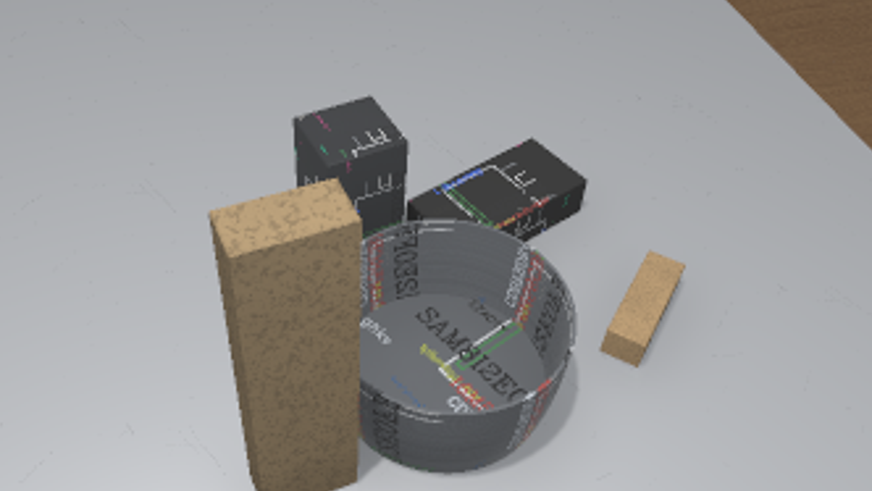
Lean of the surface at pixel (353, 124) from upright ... 90 degrees
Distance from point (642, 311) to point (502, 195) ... 109 mm
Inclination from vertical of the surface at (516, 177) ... 90 degrees
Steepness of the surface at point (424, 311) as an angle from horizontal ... 0 degrees
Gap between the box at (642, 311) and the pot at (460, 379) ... 33 mm
